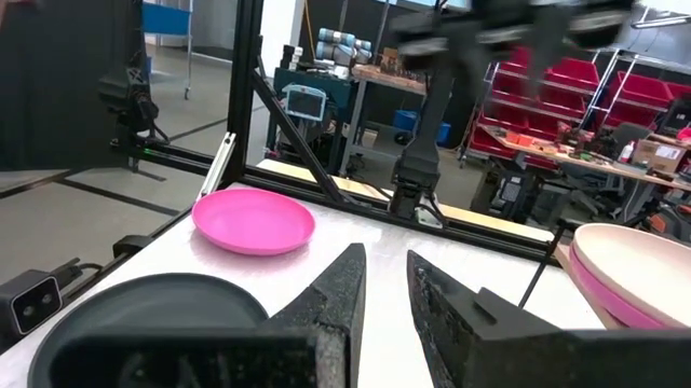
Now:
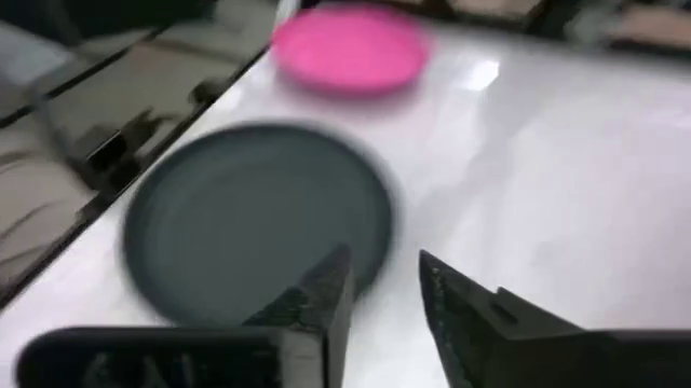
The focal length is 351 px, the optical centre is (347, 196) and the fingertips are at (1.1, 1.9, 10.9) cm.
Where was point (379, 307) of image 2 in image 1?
out of view
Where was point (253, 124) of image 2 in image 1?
[170, 272]
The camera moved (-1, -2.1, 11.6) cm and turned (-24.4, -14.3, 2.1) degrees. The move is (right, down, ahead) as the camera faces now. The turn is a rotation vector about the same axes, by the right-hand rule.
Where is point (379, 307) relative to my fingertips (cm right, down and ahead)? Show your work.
In image 1: out of view, so can't triangulate
Estimated depth ≈ 23.6 cm
Right of the camera = (x - centre x) · depth / focal length = (379 - 347) · 23.6 / 351 = 2.2 cm
Down from the camera = (y - centre y) · depth / focal length = (307 - 196) · 23.6 / 351 = 7.5 cm
Offset = (right, down, depth) - fingertips = (2.2, 7.5, 23.6) - (1.1, 1.9, 10.9) = (1.1, 5.6, 12.7) cm
Is that point where the fingertips would close? no
